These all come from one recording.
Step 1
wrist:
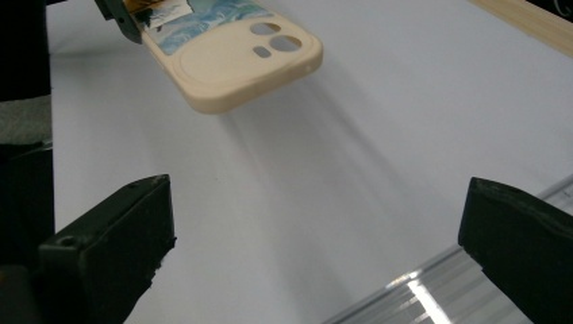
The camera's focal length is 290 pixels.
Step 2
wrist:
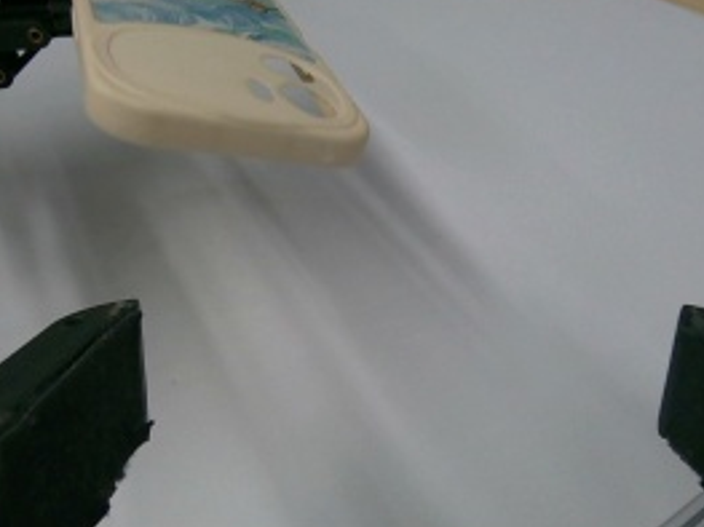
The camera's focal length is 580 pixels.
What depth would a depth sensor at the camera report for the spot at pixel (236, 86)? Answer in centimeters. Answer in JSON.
{"result_cm": 17}
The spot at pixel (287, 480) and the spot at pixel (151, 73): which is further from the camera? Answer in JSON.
{"result": "spot at pixel (287, 480)"}
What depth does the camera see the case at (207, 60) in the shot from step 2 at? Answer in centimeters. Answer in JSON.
{"result_cm": 18}
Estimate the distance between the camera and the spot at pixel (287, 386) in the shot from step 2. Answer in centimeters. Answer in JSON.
{"result_cm": 22}
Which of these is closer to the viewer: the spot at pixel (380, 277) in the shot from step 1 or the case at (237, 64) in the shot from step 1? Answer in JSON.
{"result": "case at (237, 64) in the shot from step 1"}
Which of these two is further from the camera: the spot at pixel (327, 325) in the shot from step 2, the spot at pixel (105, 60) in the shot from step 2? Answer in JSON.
{"result": "spot at pixel (327, 325) in the shot from step 2"}
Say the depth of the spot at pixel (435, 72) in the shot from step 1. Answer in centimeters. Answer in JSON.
{"result_cm": 30}
